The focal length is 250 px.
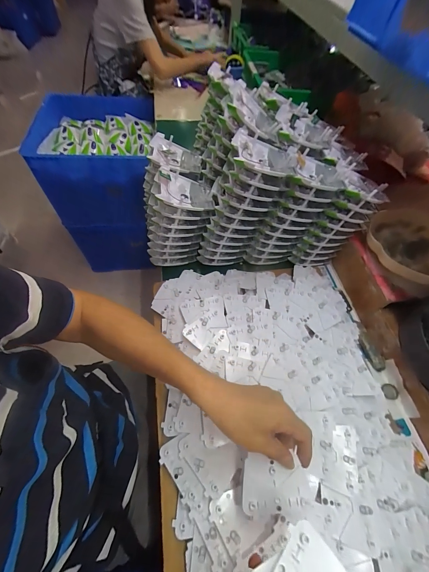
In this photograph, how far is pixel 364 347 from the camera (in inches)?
19.29

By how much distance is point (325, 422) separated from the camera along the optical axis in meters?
0.362

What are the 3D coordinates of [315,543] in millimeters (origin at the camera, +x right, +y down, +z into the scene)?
(91, 233, 222)

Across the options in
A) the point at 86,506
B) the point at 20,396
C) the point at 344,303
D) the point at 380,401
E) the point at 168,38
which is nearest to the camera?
the point at 20,396

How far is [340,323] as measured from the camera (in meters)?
0.472

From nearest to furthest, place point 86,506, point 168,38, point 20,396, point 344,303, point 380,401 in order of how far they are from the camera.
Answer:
1. point 20,396
2. point 86,506
3. point 380,401
4. point 344,303
5. point 168,38

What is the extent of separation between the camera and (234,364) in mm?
403

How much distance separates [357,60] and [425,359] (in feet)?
1.926

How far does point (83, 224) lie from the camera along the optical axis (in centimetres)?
106.8

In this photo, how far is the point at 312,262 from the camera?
584 millimetres

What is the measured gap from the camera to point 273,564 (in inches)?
8.62

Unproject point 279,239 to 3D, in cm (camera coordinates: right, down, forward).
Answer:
(13.6, -9.9, 51.6)

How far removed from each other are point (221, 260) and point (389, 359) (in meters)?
0.384

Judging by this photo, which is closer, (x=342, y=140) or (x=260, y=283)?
(x=260, y=283)

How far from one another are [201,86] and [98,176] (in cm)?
57.8

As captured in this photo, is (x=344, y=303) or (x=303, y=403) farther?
(x=344, y=303)

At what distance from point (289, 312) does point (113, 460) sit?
393 millimetres

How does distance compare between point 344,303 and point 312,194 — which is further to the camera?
point 344,303

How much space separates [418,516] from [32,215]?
2287mm

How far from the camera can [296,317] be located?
46.4 cm

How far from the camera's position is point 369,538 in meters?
0.304

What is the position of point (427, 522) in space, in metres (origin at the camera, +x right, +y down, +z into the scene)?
(0.293, 0.326, 0.338)

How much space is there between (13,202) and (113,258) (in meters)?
1.129
